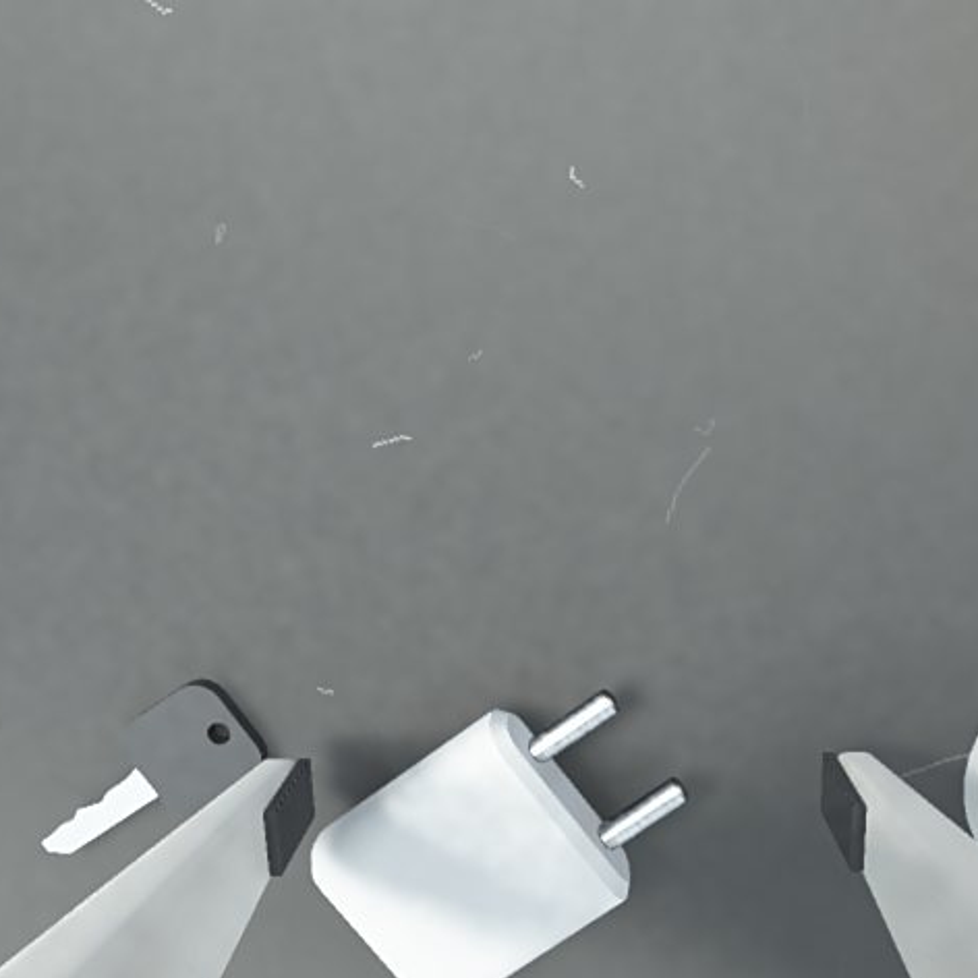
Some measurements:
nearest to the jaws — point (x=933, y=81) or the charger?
Weighing point (x=933, y=81) against the charger, the one closer to the hand is the charger.
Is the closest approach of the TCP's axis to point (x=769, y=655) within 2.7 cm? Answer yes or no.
No
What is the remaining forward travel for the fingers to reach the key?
Looking down the gripper's axis, the fingertips are behind the key by 0.7 cm.
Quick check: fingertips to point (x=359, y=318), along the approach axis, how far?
For the fingertips to be even with point (x=359, y=318), the arm must advance 1.1 cm.
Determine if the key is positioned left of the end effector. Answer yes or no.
Yes
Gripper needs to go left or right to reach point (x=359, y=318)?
Relative to my fingers, point (x=359, y=318) is on my left.
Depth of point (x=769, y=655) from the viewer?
In camera coordinates, point (x=769, y=655) has a depth of 13.8 cm.
